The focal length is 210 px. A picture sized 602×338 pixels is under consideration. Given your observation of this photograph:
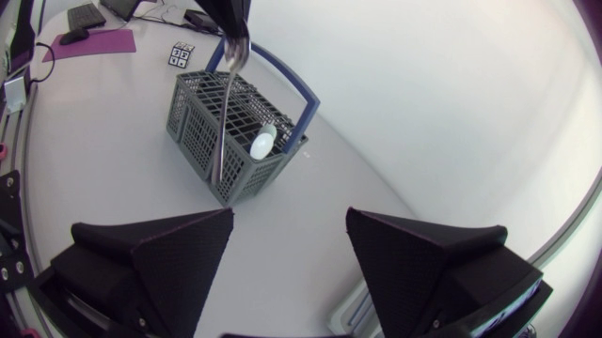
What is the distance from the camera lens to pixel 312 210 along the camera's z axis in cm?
43.4

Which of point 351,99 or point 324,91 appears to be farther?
point 324,91

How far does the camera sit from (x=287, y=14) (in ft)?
2.583

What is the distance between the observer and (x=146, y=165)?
0.294 m

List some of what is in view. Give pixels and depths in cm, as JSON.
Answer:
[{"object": "basket", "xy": [203, 118], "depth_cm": 28.9}, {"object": "white-tipped utensil", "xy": [263, 144], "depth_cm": 25.9}]

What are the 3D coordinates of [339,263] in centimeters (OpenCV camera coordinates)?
(9.0, 20.2, 36.9)

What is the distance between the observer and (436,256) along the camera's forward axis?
4.3cm

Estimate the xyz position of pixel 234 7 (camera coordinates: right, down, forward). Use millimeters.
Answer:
(-38, -99, 111)

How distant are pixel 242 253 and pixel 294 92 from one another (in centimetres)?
70.8

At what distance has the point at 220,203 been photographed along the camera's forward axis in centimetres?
32.9

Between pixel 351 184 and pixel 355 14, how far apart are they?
0.616 meters

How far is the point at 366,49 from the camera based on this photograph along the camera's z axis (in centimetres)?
66.3

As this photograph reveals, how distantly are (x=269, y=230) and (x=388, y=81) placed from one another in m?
0.618

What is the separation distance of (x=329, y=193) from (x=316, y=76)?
50.2 centimetres

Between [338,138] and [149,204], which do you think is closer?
[149,204]

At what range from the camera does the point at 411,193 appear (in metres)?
0.698

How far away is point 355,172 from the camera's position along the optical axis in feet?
2.142

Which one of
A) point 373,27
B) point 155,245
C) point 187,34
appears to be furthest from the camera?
point 187,34
